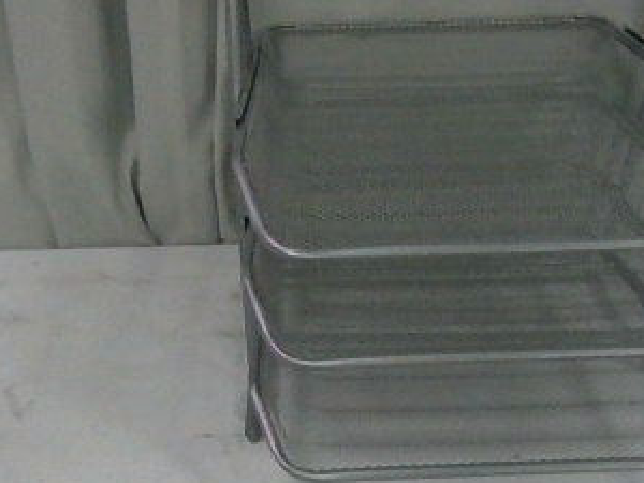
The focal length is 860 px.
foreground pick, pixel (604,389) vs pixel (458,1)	pixel (604,389)
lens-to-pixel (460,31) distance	65.9 cm
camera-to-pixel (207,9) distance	64.0 cm
